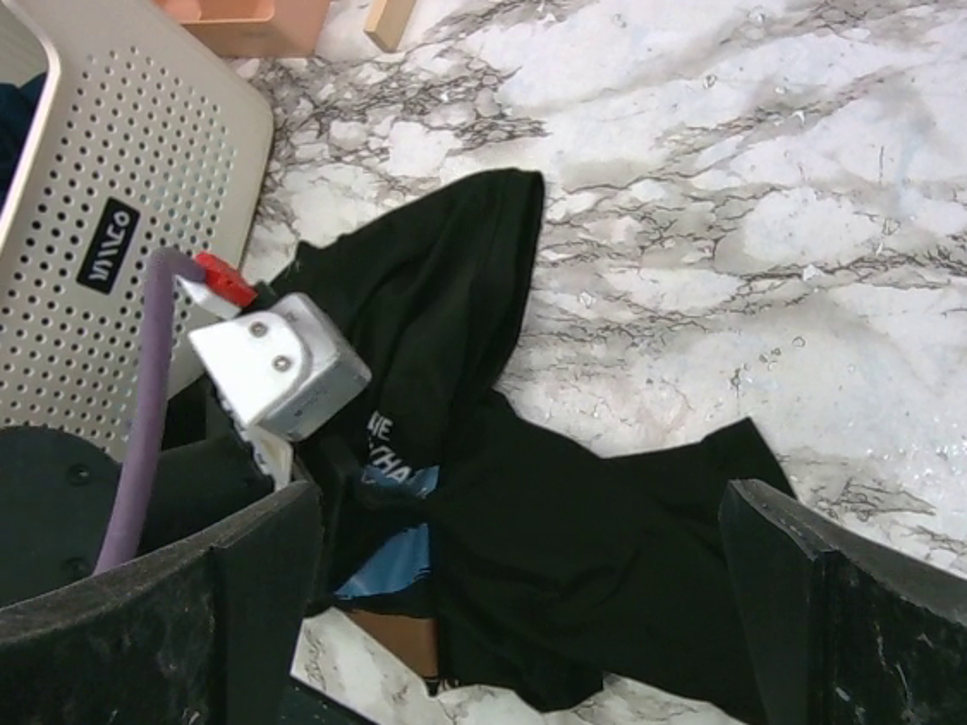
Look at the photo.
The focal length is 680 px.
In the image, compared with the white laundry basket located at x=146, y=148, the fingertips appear lower.
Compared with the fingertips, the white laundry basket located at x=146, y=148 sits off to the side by 25 cm left.
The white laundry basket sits 43 cm from the camera.
